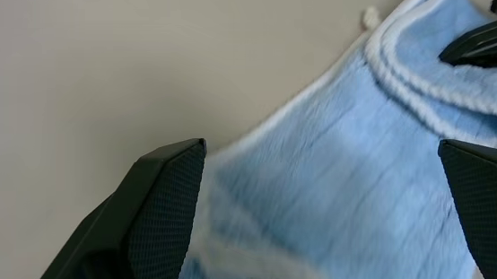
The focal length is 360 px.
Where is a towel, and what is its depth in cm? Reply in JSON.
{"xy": [357, 201], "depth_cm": 17.0}
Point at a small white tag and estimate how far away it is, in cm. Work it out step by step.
Location: (370, 16)
Edges: (360, 23), (380, 13)
Size in pixels = √((380 − 360)² + (23 − 13)²) = 22 px
Actual size ≈ 1.7 cm
Depth = focal length × actual size / size in pixels = 360 × 1.7 / 22 = 27.8 cm
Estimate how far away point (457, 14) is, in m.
0.27
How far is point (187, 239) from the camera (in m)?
0.09
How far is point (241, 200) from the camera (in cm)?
15.9
